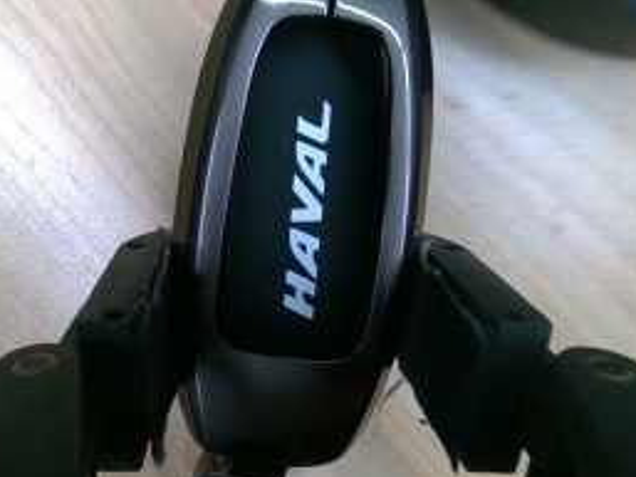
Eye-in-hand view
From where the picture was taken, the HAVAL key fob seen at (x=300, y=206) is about 82 mm away.
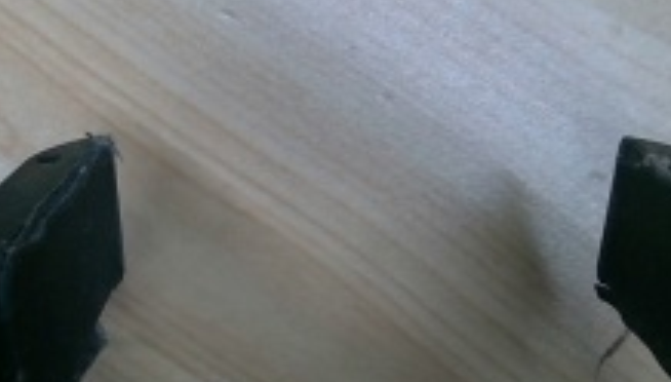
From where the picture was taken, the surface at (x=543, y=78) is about 120 mm away.
